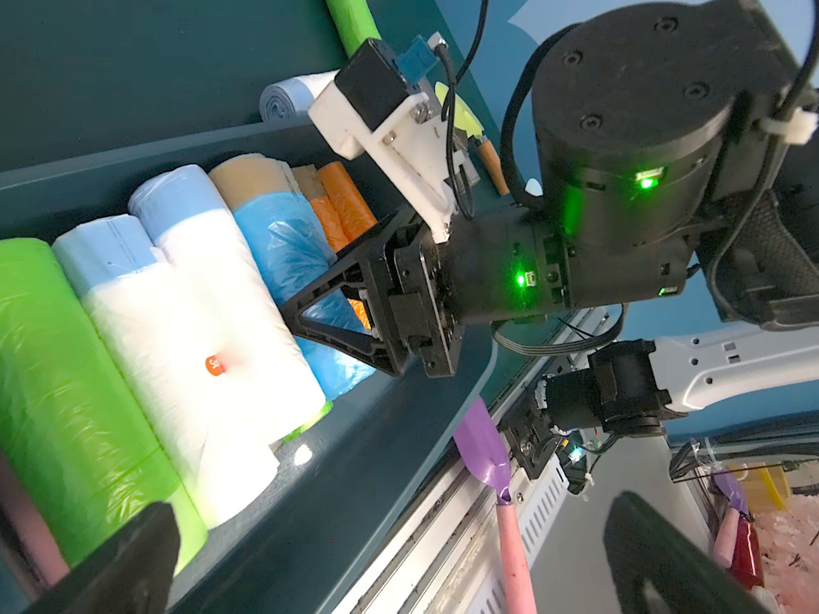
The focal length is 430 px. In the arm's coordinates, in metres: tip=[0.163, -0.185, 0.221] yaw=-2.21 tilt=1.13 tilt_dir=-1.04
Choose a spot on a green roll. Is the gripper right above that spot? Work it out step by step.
Green roll: pixel (38, 381)
Going straight down, the gripper lands at: (144, 515)
Gap right in the picture ≈ -0.068 m
Gap up in the picture ≈ 0.041 m
Picture right, in the arm's axes = (cos(yaw), sin(yaw)) = (cos(-2.21), sin(-2.21)) = (-0.597, -0.803)
Picture up, in the arm's axes = (-sin(yaw), cos(yaw)) = (0.803, -0.597)
Move = gap right × picture right + gap up × picture up = -0.068 × (-0.597, -0.803) + 0.041 × (0.803, -0.597) = (0.074, 0.030) m
Target = tip + move = (0.163, -0.185) + (0.074, 0.030) = (0.237, -0.155) m
Length of the move = √(0.074² + 0.030²) = 0.080 m
Lined up (within 0.02 m)? 0.080 ≥ 0.02, so no
